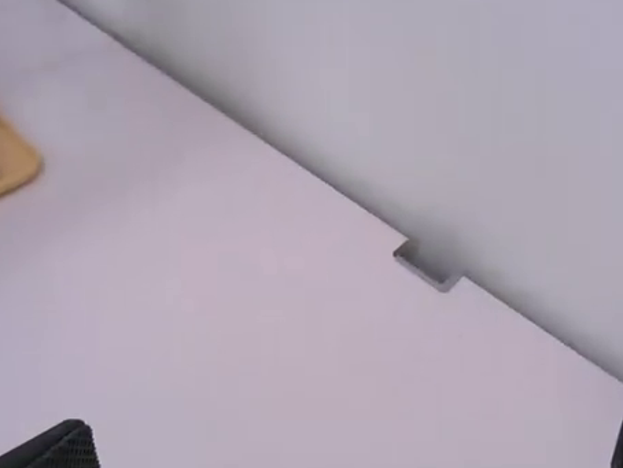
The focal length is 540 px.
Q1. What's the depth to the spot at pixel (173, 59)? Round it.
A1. 72 cm

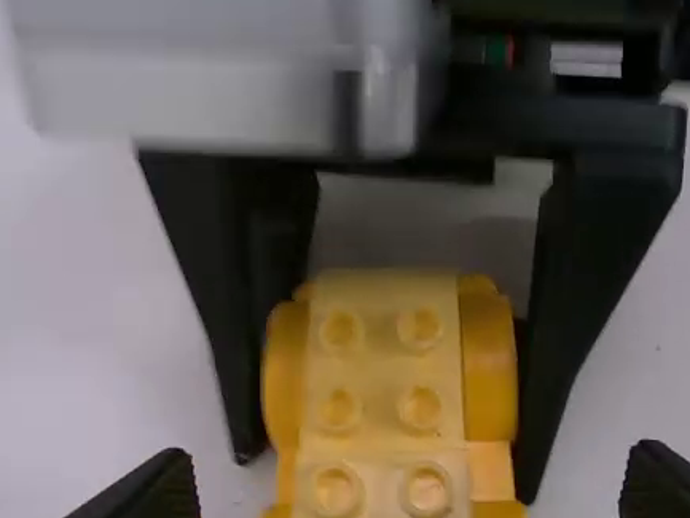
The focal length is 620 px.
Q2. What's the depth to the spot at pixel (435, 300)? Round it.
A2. 13 cm

